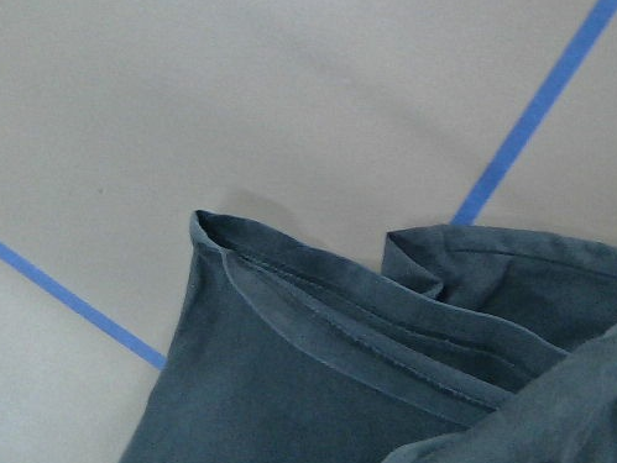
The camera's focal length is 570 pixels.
viewer distance to point (113, 6):
32.4 centimetres
point (76, 51) distance to camera:
33.5 centimetres
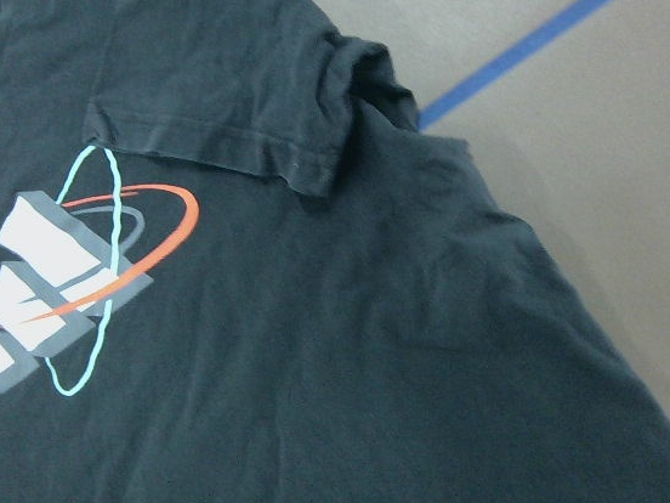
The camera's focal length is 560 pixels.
viewer distance to point (376, 362):
29.0 centimetres
point (92, 89) distance to camera:
36.7 centimetres
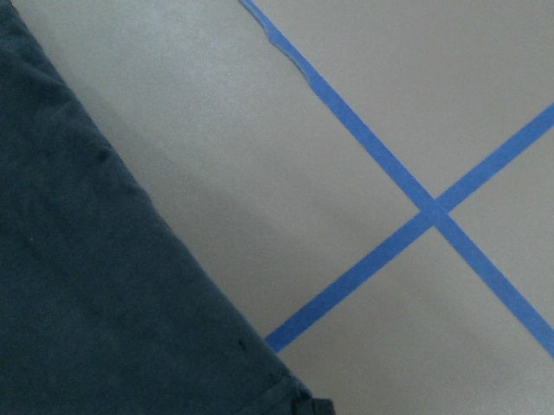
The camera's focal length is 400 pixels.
viewer distance to point (226, 246):
22.4 centimetres
point (207, 126) distance to camera:
24.2 centimetres
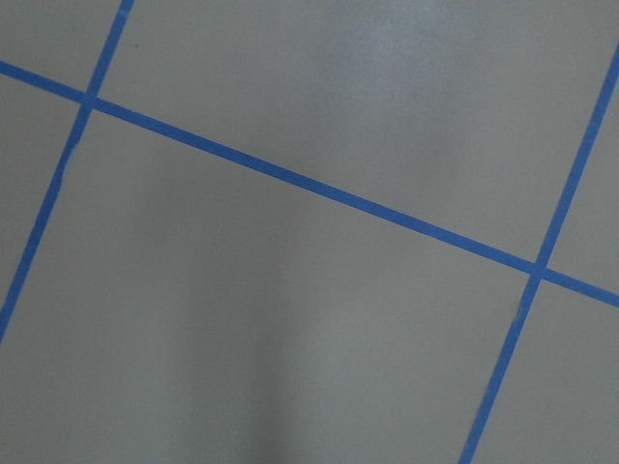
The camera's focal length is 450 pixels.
viewer distance to point (36, 241):
37.1 centimetres
point (456, 62) distance to camera:
37.5 centimetres
